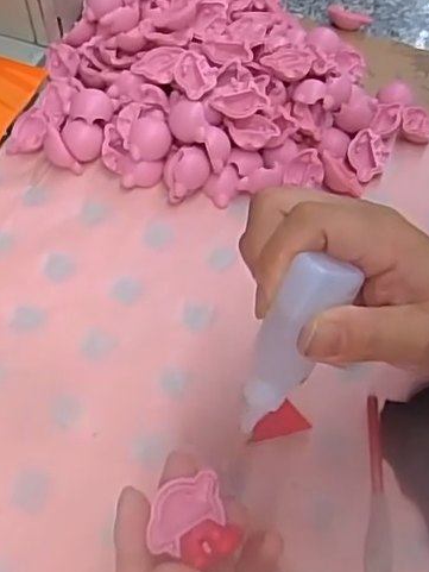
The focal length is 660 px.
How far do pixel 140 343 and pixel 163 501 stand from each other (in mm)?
131

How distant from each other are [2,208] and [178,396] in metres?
0.167

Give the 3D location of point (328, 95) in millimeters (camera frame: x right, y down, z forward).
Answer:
(78, -129, 433)

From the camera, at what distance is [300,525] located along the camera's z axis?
1.124 ft

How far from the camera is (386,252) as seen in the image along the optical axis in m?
0.250

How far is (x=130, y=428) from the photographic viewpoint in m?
0.364

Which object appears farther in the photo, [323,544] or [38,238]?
[38,238]

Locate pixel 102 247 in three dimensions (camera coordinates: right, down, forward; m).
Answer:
(-0.070, -0.025, 0.416)

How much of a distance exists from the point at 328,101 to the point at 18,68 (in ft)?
0.736

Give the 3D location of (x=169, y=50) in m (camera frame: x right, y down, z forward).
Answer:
(-0.031, -0.159, 0.430)

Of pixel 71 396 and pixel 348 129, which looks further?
pixel 348 129

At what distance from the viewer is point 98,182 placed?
17.28 inches

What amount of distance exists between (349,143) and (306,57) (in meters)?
0.067

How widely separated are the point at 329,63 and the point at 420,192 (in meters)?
0.113

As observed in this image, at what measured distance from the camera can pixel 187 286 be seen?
410mm

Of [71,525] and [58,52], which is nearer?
[71,525]

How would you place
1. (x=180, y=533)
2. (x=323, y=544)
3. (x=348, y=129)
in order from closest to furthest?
(x=180, y=533) < (x=323, y=544) < (x=348, y=129)

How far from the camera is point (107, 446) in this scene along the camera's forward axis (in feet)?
1.174

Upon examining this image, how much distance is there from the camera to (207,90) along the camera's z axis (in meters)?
0.413

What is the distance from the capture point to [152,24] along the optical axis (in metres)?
0.437

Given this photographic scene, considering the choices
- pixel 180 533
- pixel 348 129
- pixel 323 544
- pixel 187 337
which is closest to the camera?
pixel 180 533

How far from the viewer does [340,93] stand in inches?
17.07

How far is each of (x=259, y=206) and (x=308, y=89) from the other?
0.701ft
